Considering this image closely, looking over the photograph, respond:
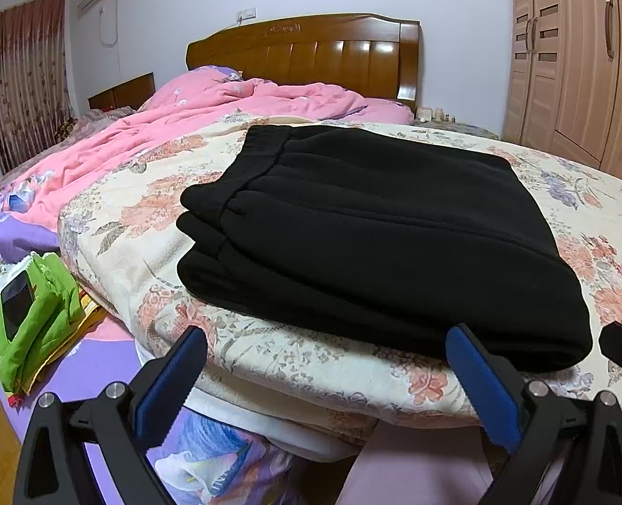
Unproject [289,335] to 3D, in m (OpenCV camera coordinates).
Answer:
(-0.016, 0.060, 0.207)

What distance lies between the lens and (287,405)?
221 mm

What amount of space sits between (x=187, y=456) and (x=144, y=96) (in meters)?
3.148

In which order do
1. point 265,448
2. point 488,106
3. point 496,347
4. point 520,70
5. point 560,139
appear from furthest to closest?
point 488,106 > point 520,70 > point 560,139 > point 265,448 > point 496,347

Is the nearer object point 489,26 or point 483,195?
point 483,195

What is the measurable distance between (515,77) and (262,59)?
1.663 metres

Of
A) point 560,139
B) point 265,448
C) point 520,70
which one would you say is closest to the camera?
point 265,448

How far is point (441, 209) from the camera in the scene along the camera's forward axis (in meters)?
0.196

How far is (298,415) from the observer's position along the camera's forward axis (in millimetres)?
224

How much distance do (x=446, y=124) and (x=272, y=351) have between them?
70.64 inches

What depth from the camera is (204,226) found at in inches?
9.25

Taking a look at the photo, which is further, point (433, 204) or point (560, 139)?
point (560, 139)

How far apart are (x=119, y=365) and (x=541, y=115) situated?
5.370 ft

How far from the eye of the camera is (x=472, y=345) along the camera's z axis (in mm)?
88

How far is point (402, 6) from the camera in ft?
4.261

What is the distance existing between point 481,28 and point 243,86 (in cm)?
152.7

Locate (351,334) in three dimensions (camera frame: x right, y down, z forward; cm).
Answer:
(2.7, 5.5, 19.1)

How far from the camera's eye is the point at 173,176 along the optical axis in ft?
1.384

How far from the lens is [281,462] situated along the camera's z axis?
0.263m

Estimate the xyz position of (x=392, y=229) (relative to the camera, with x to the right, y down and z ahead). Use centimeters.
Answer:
(5.2, -1.5, 18.3)

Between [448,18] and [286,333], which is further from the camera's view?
[448,18]

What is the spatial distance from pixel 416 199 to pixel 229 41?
7.419ft

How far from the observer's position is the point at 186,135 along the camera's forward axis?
1.884 feet
